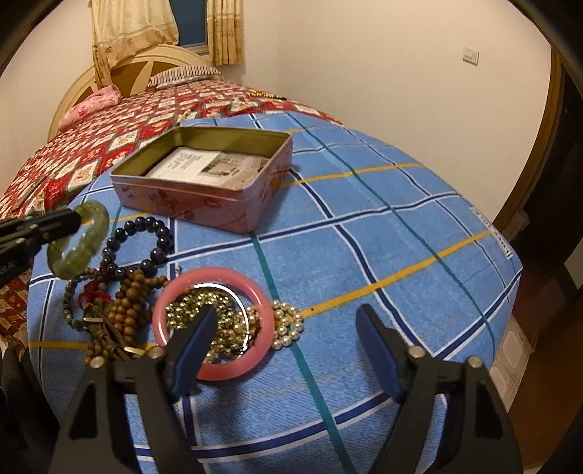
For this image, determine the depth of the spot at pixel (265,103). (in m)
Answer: 0.522 m.
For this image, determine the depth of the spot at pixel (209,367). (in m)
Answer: 0.106 m.
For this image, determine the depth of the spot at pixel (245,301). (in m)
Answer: 0.148 m.
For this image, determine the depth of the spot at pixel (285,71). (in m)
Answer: 1.737 m.
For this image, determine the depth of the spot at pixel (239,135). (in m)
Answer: 0.280 m.
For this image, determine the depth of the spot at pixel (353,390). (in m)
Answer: 0.106 m.
